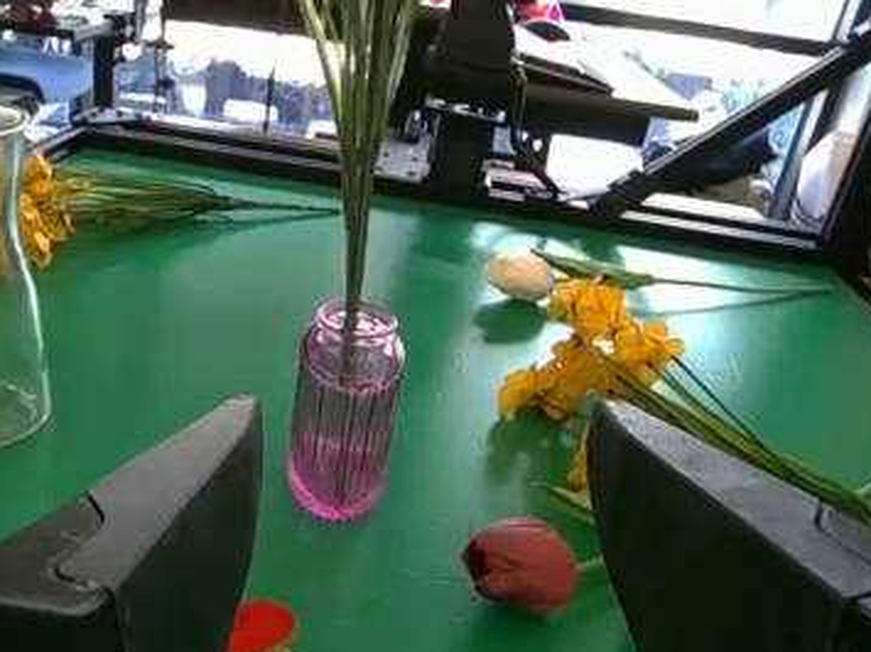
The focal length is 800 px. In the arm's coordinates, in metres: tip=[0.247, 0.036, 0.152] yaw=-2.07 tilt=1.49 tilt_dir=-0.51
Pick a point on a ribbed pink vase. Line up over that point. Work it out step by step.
Ribbed pink vase: at (344, 415)
Going straight down, the gripper lands: below the image
Offset right in the image ≈ -0.003 m
Offset up in the image ≈ 0.165 m
Image right, in the arm's axes = (cos(yaw), sin(yaw)) = (cos(-2.07), sin(-2.07)) = (-0.479, -0.878)
Image up, in the arm's axes = (-sin(yaw), cos(yaw)) = (0.878, -0.479)
Move = offset right · image right + offset up · image up = -0.003 · (-0.479, -0.878) + 0.165 · (0.878, -0.479) = (0.146, -0.076) m
Goal = tip + move = (0.247, 0.036) + (0.146, -0.076) = (0.393, -0.040) m
Distance to move = √(0.146² + (-0.076)²) = 0.165 m
Lined up already (within 0.02 m)? 0.165 ≥ 0.02, so no
